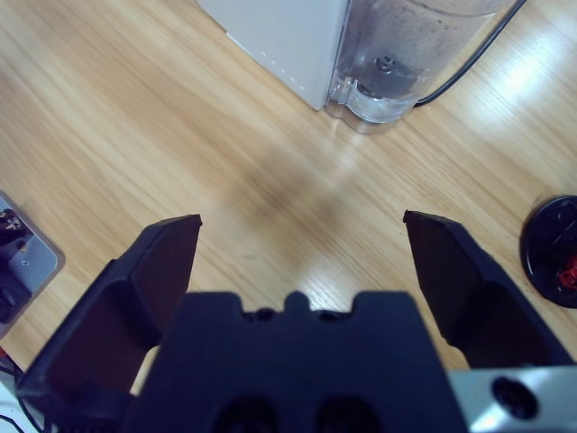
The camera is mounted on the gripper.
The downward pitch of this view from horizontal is 83 deg.
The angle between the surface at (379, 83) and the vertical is 3 deg.
